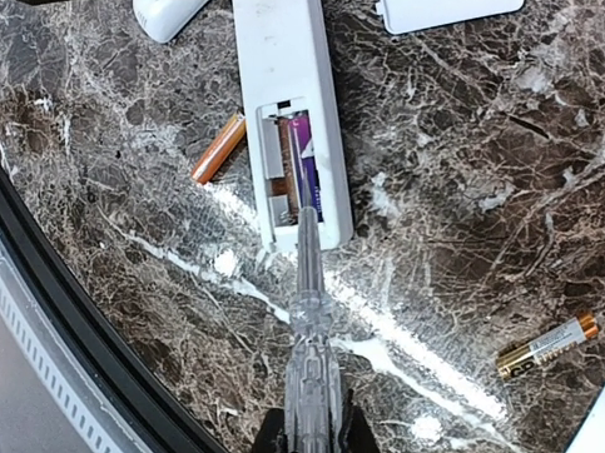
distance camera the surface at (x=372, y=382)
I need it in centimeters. The depth is 18.4 centimeters.
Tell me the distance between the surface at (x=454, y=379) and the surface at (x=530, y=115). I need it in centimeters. Straight line: 11.2 centimeters.
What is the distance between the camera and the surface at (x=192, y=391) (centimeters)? It's 23.3 centimeters away.
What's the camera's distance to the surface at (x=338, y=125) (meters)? Estimated at 0.169 meters.
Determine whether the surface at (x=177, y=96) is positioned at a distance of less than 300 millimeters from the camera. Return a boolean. True
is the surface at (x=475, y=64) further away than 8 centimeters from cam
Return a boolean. True
